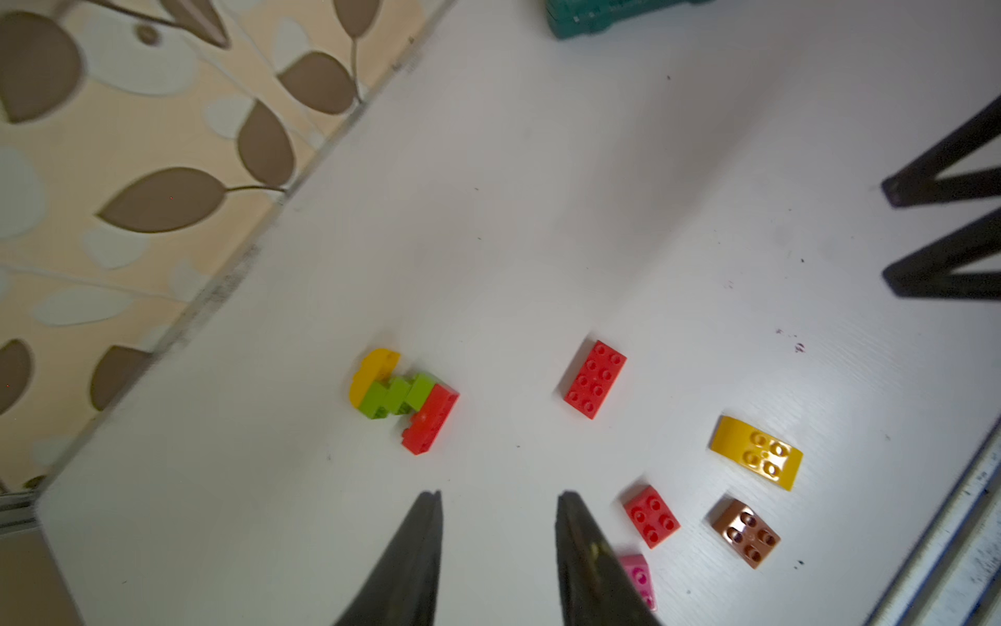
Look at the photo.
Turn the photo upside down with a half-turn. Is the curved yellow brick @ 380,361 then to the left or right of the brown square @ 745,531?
right
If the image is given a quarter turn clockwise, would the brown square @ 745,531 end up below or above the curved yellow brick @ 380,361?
below
